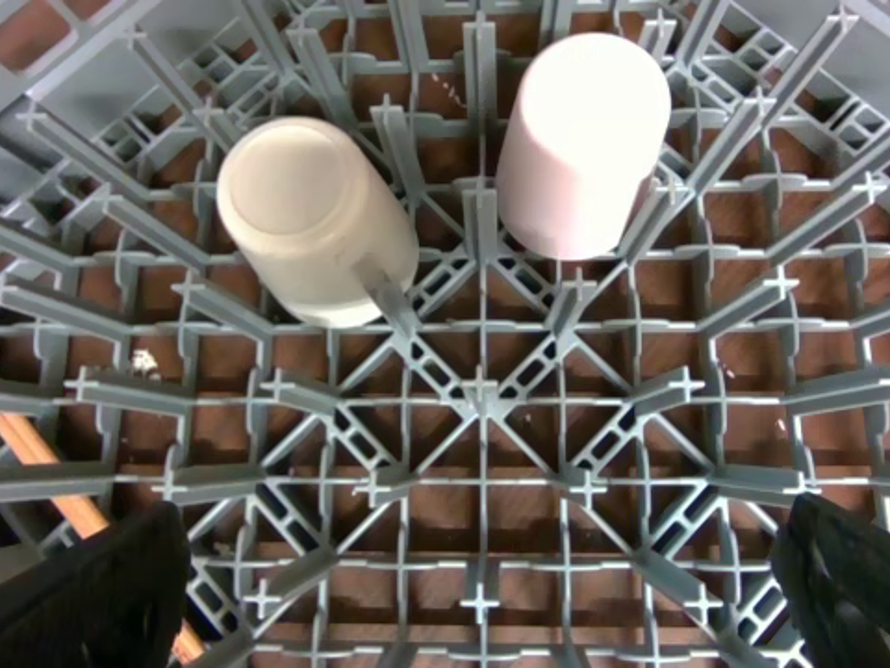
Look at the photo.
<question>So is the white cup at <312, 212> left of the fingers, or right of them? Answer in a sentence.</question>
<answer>For alignment with the white cup at <312, 212>, the direction of travel is left.</answer>
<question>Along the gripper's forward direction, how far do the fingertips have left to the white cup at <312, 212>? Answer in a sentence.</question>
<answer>Measured along the approach axis, the fingertips are short of the white cup at <312, 212> by 5.7 inches.</answer>
